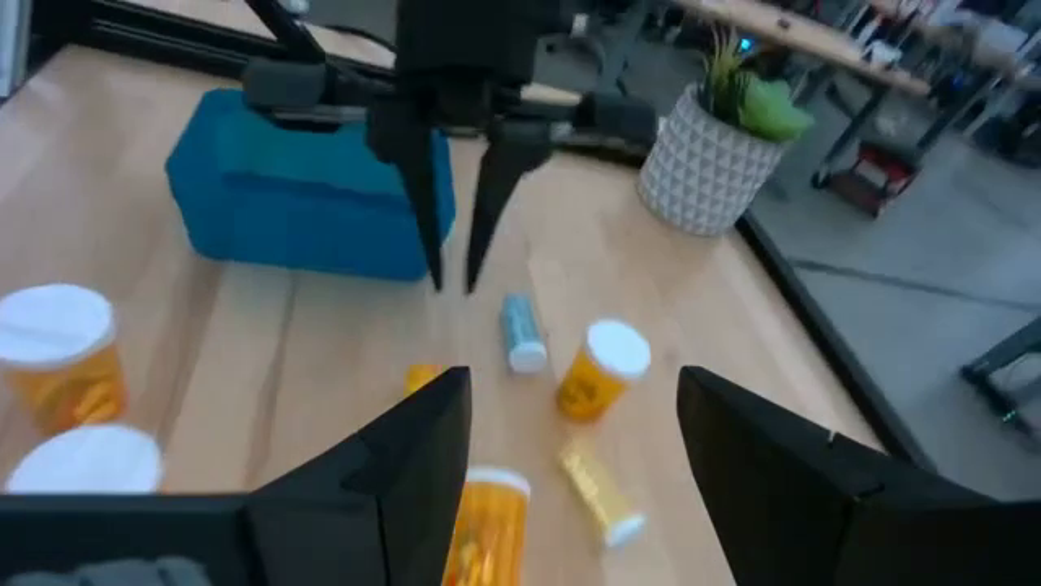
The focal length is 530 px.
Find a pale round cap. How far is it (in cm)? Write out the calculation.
Pixel: (620, 349)
Edge pixels: (588, 332), (649, 363)
Span in pixels = √((649 − 588)² + (363 − 332)²) = 68 px
Physical span ≈ 4.4 cm
Distance = focal length × physical span ÷ span in pixels = 530 × 4.4 ÷ 68 = 34.3 cm
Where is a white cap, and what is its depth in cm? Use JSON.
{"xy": [103, 458], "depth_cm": 20.1}
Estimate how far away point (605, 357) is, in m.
0.329
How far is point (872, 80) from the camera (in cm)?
248.8
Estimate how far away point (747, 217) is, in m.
0.642
